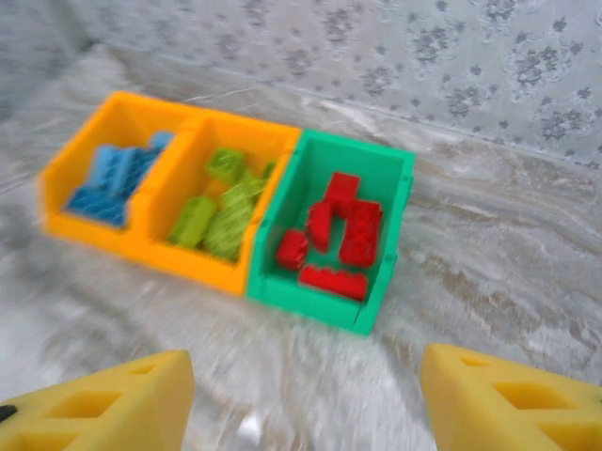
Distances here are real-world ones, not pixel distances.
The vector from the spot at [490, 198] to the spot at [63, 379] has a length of 49.1 cm.
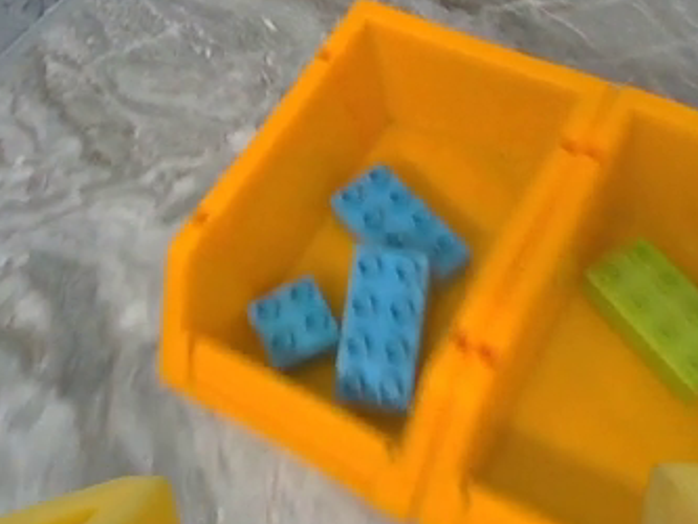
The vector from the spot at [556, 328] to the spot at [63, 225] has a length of 25.2 cm.
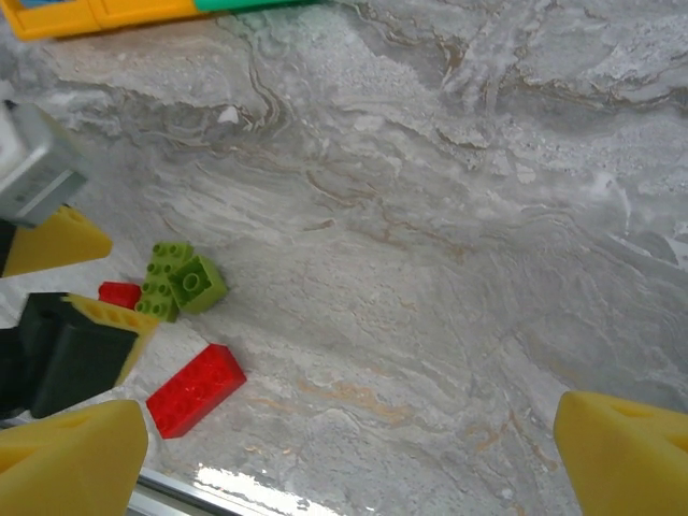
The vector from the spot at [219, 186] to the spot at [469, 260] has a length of 21.3 cm.
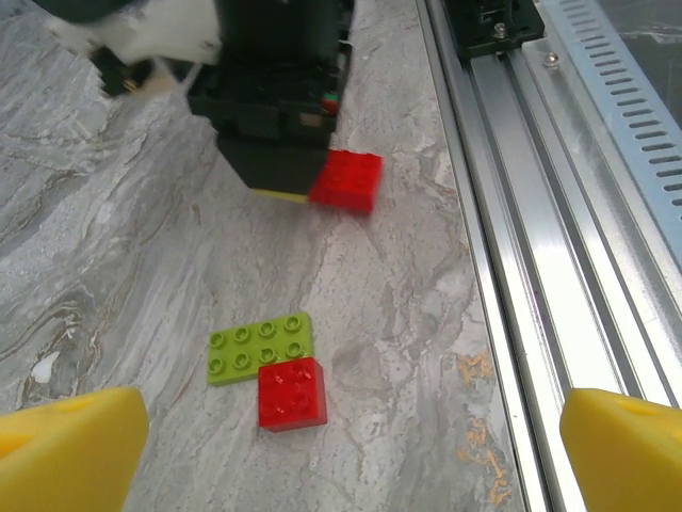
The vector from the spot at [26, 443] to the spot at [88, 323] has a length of 26.1 cm.
